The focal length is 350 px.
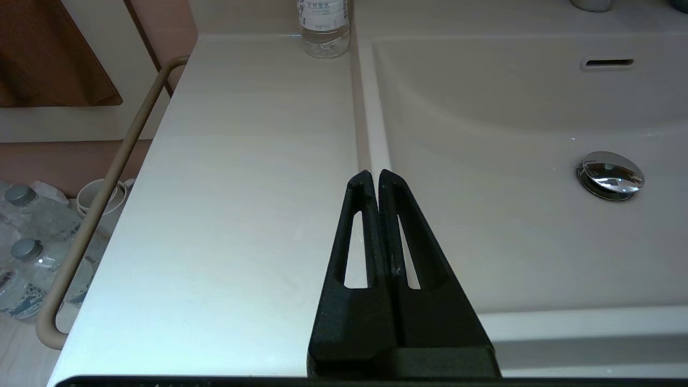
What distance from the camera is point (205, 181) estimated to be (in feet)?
1.123

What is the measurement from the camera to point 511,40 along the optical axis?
413 mm

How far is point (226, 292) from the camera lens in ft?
0.887

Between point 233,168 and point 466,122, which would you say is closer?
point 233,168

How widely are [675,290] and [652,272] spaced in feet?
0.075

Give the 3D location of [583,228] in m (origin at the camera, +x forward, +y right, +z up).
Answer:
(0.389, 0.272, -0.035)

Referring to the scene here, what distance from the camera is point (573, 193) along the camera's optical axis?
42.2cm

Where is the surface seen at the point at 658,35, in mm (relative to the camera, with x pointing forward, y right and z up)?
(412, 377, 194)

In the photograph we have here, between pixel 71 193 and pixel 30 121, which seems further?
pixel 71 193

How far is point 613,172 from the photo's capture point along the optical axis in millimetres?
422

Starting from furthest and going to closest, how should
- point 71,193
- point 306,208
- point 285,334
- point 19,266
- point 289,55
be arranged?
1. point 71,193
2. point 19,266
3. point 289,55
4. point 306,208
5. point 285,334

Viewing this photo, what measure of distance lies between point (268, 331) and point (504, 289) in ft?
0.760

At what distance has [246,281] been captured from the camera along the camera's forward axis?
0.276 m

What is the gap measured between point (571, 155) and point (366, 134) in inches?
12.58

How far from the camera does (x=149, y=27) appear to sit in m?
0.535

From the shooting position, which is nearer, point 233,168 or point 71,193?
point 233,168

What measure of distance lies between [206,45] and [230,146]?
0.231 metres

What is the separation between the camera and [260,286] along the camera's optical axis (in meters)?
0.273

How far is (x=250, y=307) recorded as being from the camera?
0.862 feet

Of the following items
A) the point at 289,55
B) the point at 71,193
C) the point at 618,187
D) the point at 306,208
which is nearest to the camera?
the point at 306,208

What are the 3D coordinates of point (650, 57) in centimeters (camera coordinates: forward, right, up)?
(42.5, 38.1, 17.3)

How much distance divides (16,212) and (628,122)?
0.977 metres

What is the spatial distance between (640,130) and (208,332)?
23.09 inches
